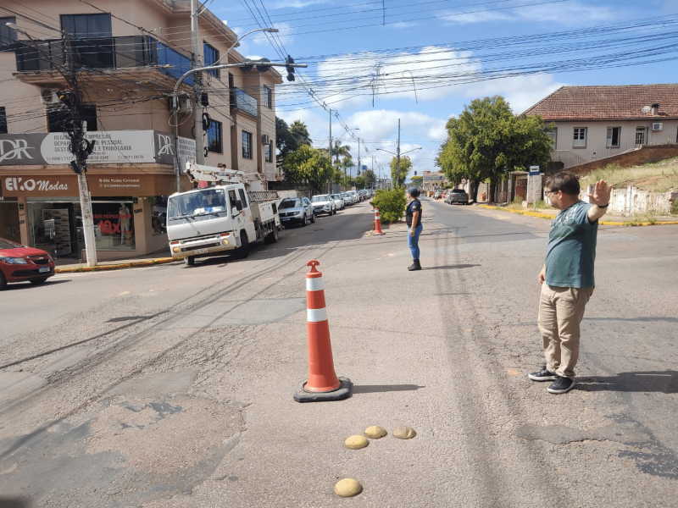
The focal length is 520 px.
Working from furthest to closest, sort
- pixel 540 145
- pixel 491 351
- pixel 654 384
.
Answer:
pixel 540 145
pixel 491 351
pixel 654 384

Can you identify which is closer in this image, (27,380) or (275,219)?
(27,380)

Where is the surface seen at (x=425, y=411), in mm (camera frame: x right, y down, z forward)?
(666, 1212, 4004)

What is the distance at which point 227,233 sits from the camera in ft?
50.1

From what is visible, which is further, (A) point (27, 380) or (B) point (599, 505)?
(A) point (27, 380)

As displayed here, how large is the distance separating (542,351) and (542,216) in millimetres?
19420

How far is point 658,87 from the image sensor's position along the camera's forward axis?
1759 inches

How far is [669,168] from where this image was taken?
2580cm

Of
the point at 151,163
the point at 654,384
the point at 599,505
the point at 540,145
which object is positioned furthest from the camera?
the point at 540,145

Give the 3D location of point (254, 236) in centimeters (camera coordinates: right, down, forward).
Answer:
(-286, -59, 1773)

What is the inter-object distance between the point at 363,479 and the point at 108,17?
76.5ft

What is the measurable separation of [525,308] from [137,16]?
2089cm

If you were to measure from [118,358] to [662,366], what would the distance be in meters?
5.56

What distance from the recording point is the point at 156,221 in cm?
2183

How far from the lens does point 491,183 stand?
4075 cm

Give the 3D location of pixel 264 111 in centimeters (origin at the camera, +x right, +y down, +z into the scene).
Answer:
(-517, -995, 3638)

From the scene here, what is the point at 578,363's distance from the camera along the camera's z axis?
15.8 feet

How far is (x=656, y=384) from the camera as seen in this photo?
425cm

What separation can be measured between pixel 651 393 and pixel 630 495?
1.54m

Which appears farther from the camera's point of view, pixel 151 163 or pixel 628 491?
pixel 151 163

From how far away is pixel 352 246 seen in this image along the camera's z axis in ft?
54.2

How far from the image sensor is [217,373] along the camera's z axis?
521cm

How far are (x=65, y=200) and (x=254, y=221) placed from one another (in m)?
8.82
